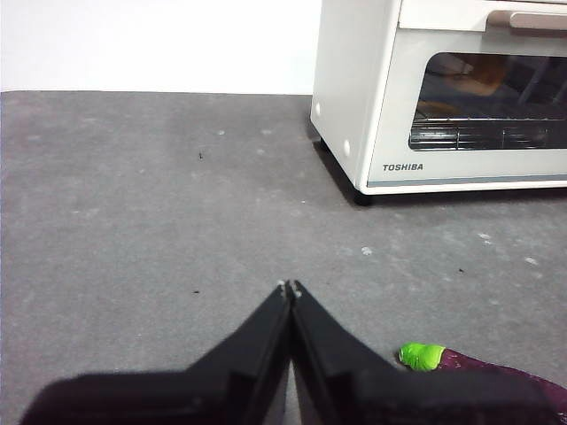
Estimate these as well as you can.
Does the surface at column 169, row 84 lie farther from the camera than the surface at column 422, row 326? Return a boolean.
True
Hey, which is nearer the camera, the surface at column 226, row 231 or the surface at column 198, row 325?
surface at column 198, row 325
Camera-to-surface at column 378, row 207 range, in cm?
43.0
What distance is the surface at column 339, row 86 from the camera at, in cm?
43.1
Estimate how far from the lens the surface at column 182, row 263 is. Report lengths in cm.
33.2
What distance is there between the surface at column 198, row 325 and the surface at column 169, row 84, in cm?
55.9
